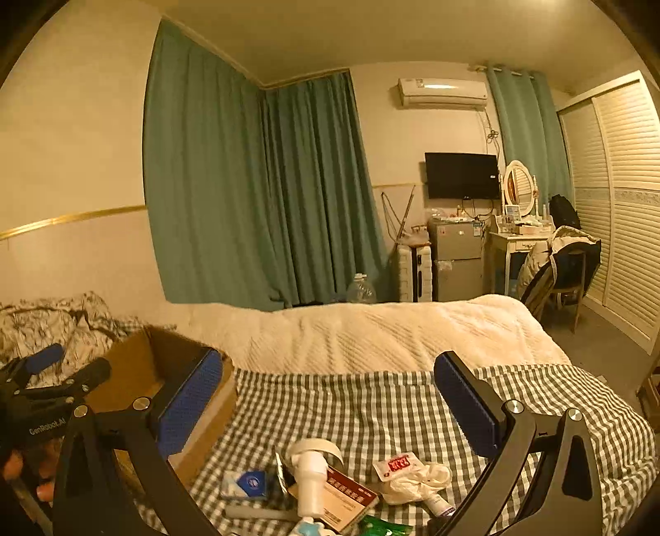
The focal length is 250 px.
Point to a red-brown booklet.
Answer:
(351, 497)

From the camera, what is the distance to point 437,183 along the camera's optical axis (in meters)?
2.036

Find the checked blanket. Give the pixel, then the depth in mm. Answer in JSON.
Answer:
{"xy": [371, 404], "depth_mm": 413}

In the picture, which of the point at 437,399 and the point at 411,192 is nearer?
the point at 437,399

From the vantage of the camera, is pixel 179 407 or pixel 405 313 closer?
pixel 179 407

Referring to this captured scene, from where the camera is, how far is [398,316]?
2.039 feet

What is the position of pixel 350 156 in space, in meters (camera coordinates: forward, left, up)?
(2.195, -0.196, 1.123)

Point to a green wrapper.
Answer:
(382, 528)

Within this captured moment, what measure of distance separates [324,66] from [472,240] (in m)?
2.188

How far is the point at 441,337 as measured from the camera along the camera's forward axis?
0.528m

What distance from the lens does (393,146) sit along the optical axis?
208.7 centimetres

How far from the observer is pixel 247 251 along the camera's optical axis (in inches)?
72.96

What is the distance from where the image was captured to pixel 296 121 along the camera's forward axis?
2211 mm

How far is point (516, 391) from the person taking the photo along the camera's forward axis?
0.346 meters

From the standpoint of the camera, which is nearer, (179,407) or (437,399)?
(179,407)

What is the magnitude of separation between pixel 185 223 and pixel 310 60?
6.357ft

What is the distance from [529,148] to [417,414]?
268.2 cm

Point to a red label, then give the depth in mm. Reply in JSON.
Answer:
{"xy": [406, 470], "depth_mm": 257}

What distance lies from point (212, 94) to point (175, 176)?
2.677 ft

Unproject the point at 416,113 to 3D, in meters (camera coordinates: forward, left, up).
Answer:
(1.939, -0.823, 1.539)

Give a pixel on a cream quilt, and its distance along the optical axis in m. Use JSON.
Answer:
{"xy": [392, 330], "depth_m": 0.579}

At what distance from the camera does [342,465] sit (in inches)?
11.46

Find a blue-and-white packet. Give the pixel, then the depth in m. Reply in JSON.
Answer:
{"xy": [246, 483], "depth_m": 0.272}
